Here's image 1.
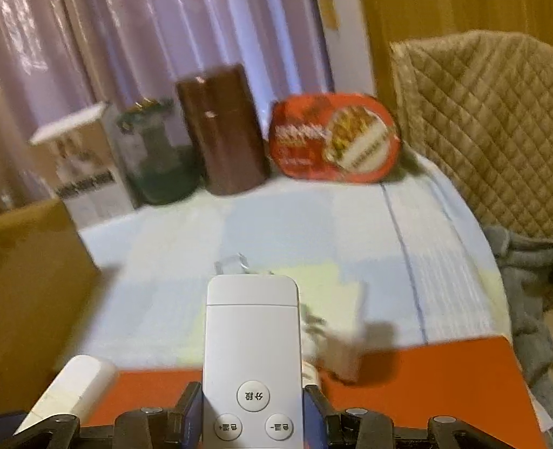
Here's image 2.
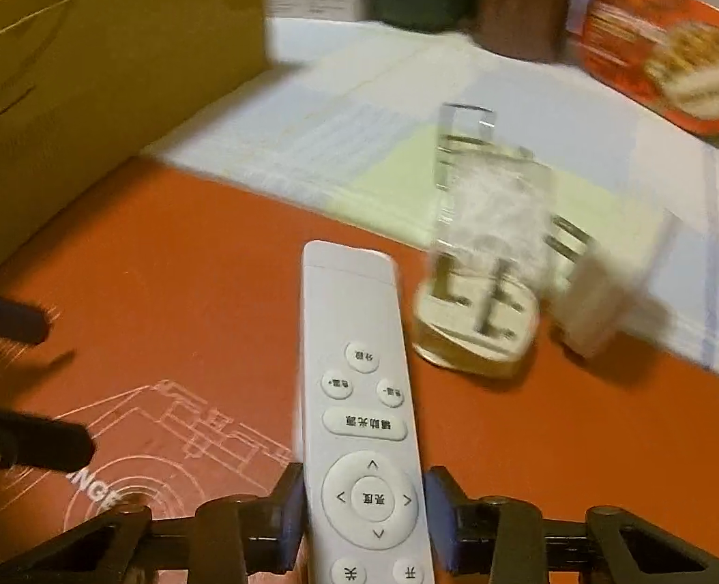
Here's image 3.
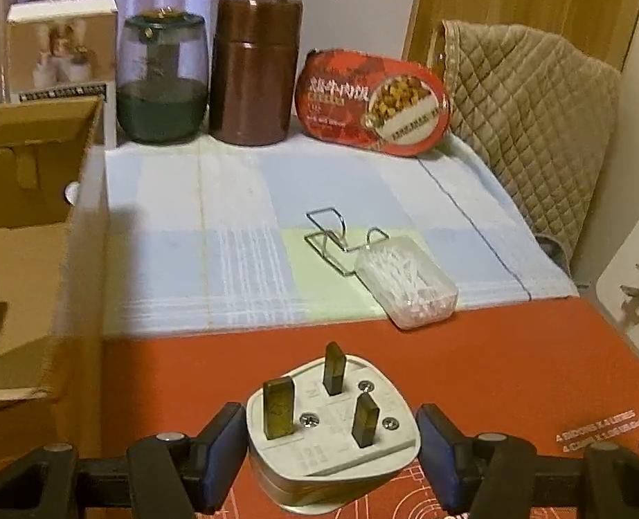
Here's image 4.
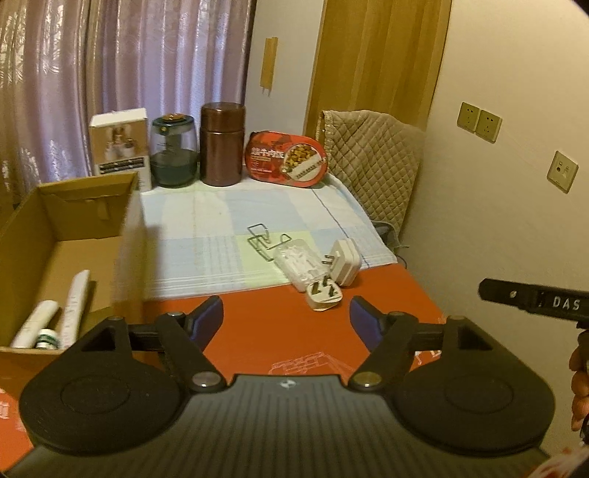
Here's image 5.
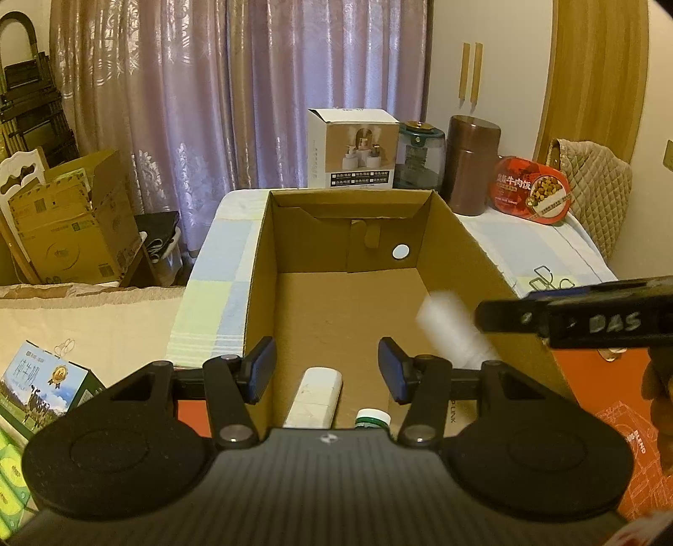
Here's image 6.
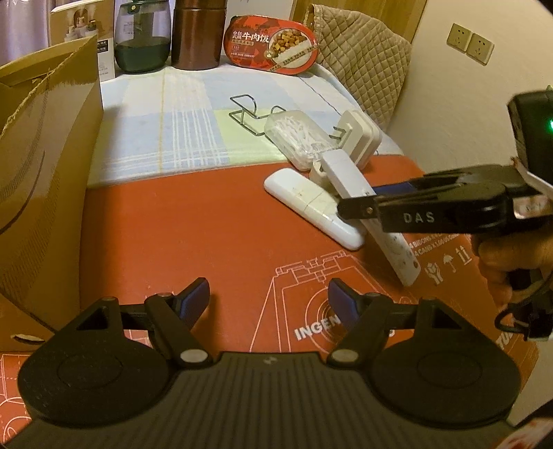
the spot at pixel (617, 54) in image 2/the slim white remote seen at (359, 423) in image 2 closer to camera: The slim white remote seen at (359, 423) in image 2.
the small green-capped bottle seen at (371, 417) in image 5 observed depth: 26.0 cm.
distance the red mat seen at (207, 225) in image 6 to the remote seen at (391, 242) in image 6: 16.1 cm.
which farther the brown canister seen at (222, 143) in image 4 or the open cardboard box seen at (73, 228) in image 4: The brown canister.
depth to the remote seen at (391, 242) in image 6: 20.8 cm.
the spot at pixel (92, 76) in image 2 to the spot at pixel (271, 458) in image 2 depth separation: 9.6 cm.
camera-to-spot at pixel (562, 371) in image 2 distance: 21.2 cm.
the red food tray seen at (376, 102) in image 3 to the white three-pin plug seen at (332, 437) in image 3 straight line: 60.8 cm.
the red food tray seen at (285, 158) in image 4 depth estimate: 68.0 cm.
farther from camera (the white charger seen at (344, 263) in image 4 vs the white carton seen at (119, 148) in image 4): The white carton.
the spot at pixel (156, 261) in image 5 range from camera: 127.3 cm.
